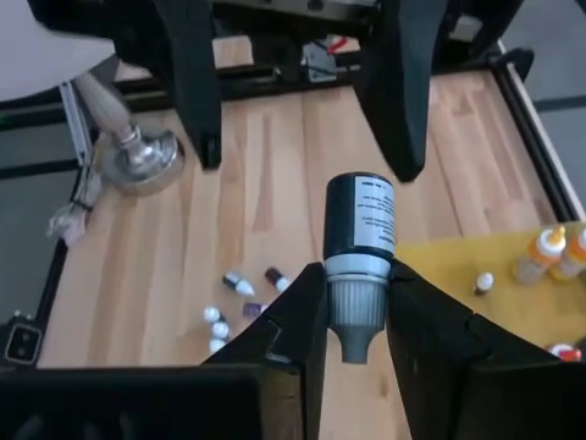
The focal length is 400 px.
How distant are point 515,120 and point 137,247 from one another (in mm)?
635

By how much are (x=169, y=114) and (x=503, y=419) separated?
0.78 m

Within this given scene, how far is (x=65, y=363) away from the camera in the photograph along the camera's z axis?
1.773 feet

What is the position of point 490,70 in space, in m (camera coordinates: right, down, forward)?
(0.359, -0.272, 0.690)

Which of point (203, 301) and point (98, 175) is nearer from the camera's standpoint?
point (203, 301)

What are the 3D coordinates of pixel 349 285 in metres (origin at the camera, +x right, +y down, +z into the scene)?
(0.014, 0.015, 0.094)

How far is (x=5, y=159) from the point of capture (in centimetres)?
198.3

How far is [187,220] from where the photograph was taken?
2.051 feet

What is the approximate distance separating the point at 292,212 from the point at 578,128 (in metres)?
1.61

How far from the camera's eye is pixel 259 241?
588mm

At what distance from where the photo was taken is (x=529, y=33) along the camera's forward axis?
192.4cm

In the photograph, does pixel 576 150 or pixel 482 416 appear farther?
pixel 576 150

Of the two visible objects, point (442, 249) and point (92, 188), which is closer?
point (442, 249)

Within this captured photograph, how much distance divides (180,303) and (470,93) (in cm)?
58.8

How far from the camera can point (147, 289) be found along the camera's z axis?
1.893 feet

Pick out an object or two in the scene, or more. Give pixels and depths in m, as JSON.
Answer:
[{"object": "dark bottle", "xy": [359, 226], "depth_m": 0.097}]

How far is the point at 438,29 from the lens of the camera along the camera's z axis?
131 mm

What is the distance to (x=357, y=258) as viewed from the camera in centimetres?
9.5
